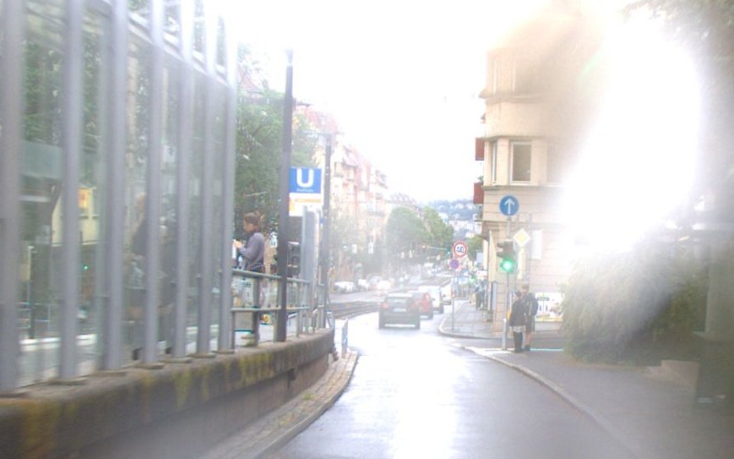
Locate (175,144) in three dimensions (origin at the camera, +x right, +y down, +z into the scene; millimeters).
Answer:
(-1720, -722, 12577)

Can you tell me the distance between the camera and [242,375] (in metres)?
14.7

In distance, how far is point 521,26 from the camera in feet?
168

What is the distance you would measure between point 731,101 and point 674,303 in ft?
50.7

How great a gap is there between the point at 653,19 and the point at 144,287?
9.43m

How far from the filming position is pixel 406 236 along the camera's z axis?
5358 cm

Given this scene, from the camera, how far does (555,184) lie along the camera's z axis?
2017 inches

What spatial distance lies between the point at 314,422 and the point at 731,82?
22.0 feet

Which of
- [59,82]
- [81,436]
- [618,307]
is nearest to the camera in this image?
[81,436]

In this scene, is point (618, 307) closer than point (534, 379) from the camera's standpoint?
No

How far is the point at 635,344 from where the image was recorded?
32235 millimetres

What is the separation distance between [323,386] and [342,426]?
5703mm

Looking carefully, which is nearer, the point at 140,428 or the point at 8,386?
the point at 8,386

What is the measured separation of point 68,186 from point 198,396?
3657 mm

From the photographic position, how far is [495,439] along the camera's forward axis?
1540 cm

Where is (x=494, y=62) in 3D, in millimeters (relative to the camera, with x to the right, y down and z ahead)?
(4926, -6081, 52658)

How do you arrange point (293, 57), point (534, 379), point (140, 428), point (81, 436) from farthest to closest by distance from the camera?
point (534, 379), point (293, 57), point (140, 428), point (81, 436)

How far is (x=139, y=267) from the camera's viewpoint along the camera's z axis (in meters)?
11.5

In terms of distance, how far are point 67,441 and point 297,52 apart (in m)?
12.3

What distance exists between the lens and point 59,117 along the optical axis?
9.12 metres

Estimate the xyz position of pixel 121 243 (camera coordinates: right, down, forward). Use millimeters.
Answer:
(-1817, 103, 10344)

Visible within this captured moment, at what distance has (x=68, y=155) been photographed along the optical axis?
910cm

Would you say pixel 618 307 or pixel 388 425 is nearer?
pixel 388 425
